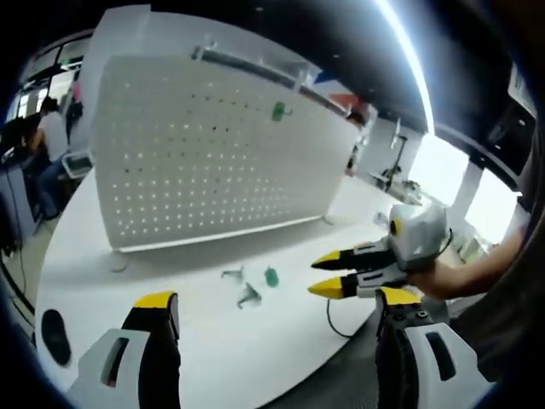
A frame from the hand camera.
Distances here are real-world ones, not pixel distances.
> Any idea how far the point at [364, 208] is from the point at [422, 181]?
~447.9 centimetres
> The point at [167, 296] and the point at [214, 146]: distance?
~28.3 centimetres
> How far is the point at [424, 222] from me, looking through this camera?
~14.3 centimetres
